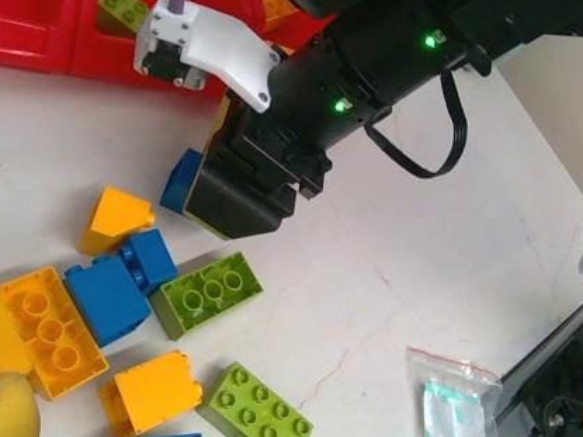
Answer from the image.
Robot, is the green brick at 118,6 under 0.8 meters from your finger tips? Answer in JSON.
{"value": true}
